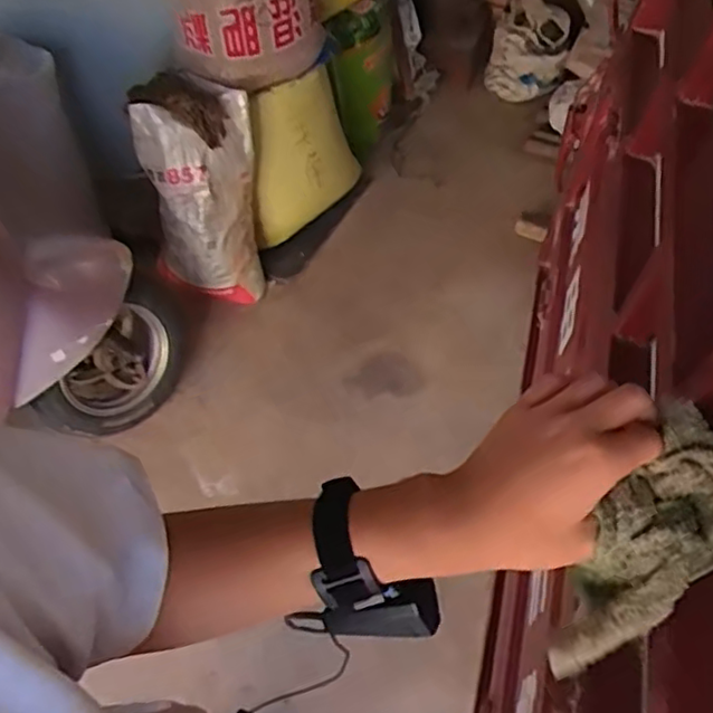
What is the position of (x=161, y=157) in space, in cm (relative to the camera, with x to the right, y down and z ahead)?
(-42.5, -43.5, 155.3)

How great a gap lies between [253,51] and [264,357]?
2.312 feet

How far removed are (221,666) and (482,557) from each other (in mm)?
1147

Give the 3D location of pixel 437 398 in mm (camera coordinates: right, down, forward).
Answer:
(193, 100, 1693)

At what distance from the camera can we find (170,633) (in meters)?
0.41

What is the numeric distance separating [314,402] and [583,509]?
1353 mm

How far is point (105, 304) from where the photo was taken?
1391mm

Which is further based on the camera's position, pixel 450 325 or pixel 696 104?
pixel 450 325

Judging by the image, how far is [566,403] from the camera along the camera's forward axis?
42.3 centimetres

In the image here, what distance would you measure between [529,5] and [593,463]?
2.31m

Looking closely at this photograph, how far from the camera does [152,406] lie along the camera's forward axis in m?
1.68

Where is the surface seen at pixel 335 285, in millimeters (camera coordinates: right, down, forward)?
(-54, -184, 1850)

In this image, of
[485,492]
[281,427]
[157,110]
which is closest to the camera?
[485,492]

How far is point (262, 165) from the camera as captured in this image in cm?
183.9

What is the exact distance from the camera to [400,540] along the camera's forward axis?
1.320 feet

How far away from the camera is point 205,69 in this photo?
1.70 m

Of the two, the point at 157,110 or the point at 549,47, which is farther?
the point at 549,47

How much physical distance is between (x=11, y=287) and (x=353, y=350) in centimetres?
80.4

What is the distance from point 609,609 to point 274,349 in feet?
4.70

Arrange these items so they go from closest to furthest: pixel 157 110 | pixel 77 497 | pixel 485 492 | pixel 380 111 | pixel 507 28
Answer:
pixel 77 497 < pixel 485 492 < pixel 157 110 < pixel 380 111 < pixel 507 28

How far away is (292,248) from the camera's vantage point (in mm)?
2005

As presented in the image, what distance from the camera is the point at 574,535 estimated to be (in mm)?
397

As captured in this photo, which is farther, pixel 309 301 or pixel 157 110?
pixel 309 301
